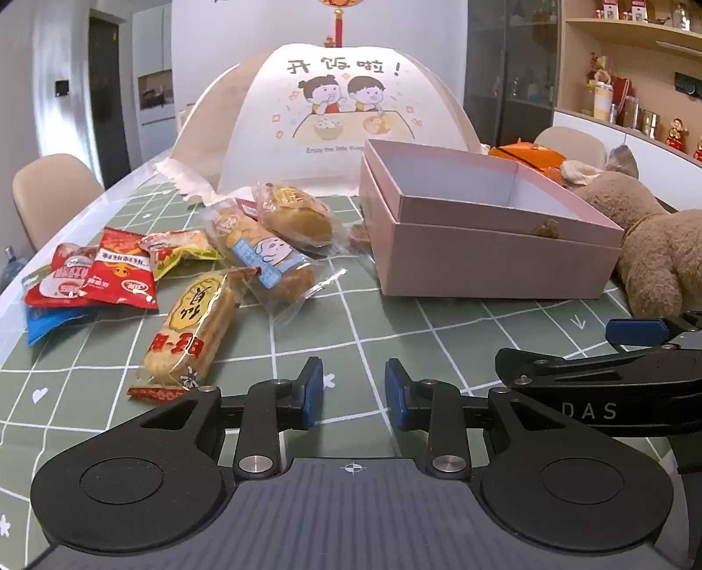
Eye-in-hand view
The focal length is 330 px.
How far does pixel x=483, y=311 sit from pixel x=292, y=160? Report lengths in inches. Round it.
12in
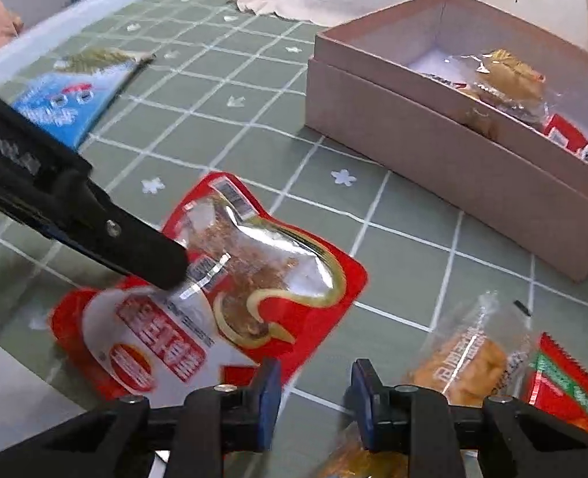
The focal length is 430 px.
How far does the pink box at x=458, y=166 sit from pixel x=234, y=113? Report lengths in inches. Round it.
6in
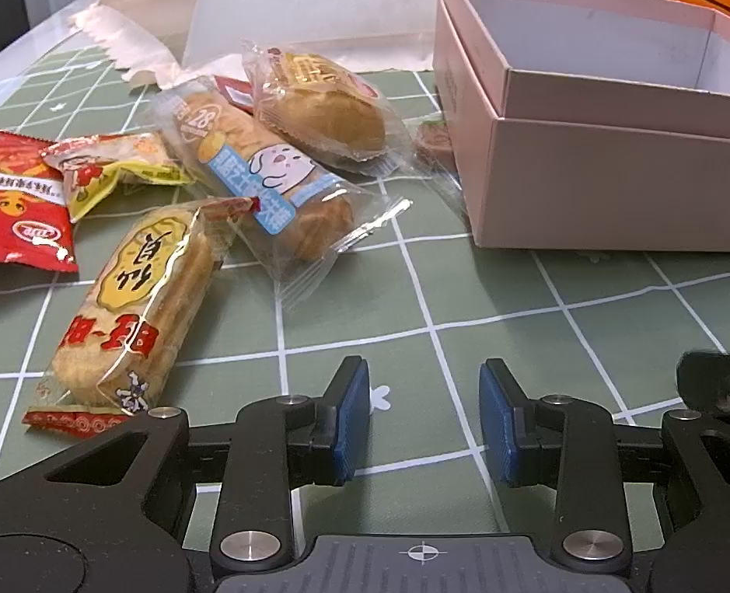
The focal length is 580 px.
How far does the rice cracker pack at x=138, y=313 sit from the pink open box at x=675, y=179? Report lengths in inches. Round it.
8in
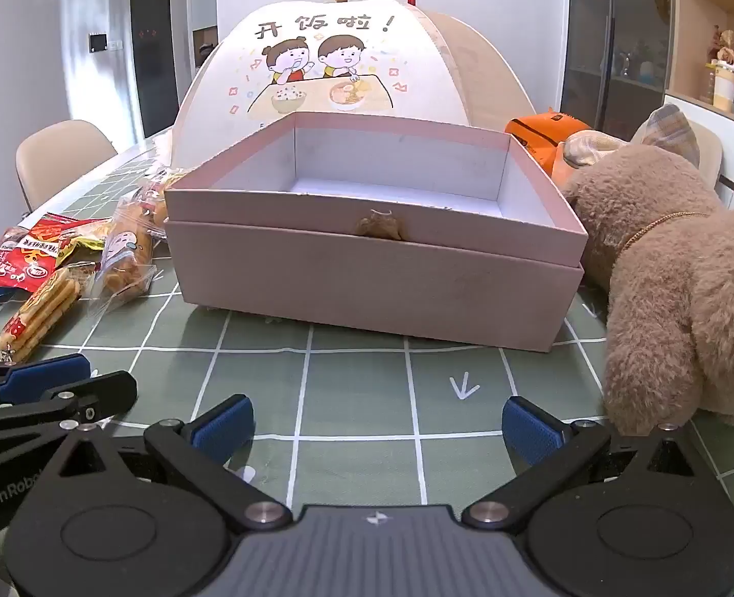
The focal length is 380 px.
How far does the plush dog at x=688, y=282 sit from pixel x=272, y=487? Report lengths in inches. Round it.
7in
